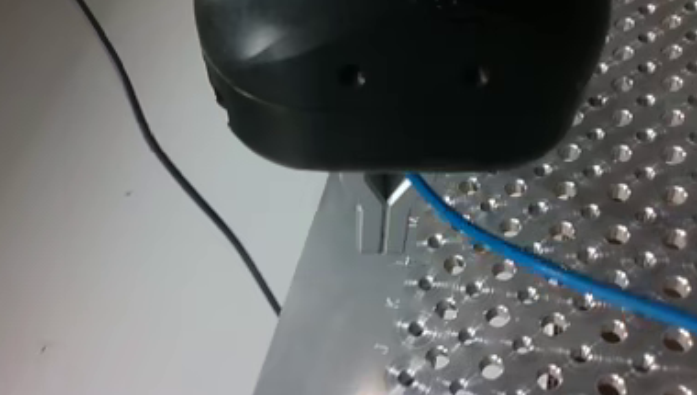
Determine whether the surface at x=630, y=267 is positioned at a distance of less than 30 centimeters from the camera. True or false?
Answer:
true
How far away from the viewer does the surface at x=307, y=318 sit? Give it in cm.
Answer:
~24.1 centimeters
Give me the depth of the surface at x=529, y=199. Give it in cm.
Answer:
~24.2 centimeters
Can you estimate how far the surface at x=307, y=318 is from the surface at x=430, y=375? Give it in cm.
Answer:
~5.9 centimeters
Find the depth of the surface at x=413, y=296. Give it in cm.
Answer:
~23.2 centimeters
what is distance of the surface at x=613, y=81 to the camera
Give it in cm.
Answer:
~26.4 centimeters
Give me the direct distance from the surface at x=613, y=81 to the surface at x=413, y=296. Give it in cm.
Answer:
~13.9 centimeters
